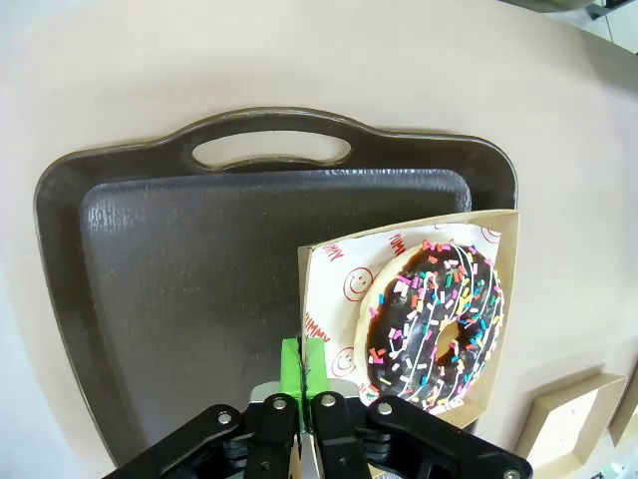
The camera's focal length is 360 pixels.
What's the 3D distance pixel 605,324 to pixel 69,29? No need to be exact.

20 inches

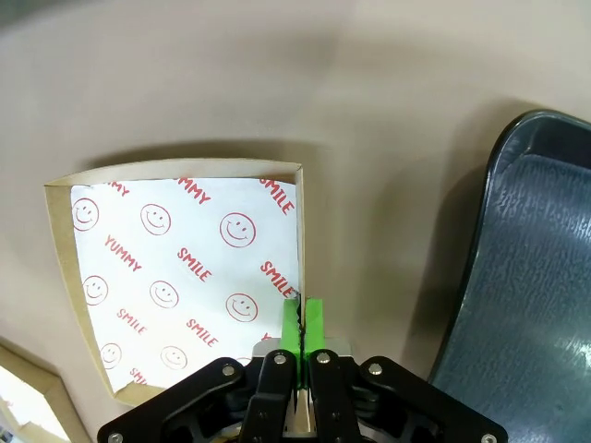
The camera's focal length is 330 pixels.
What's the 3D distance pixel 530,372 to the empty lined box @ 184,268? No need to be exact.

9 inches

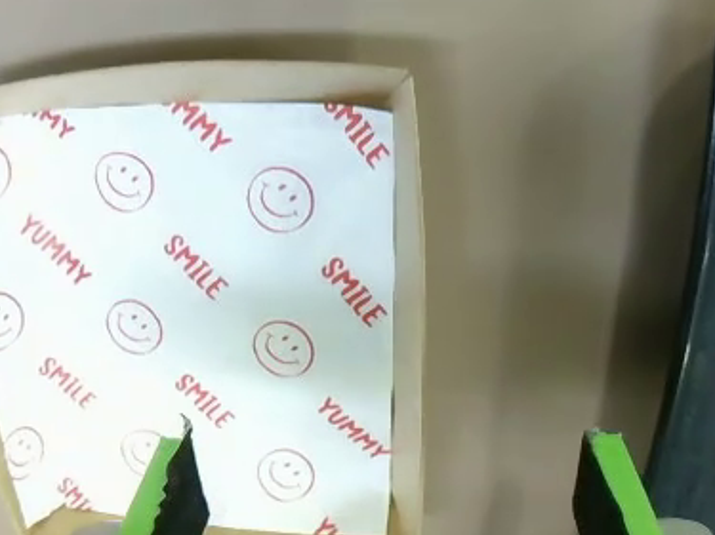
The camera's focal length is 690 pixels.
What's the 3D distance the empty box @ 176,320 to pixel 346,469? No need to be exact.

3 inches

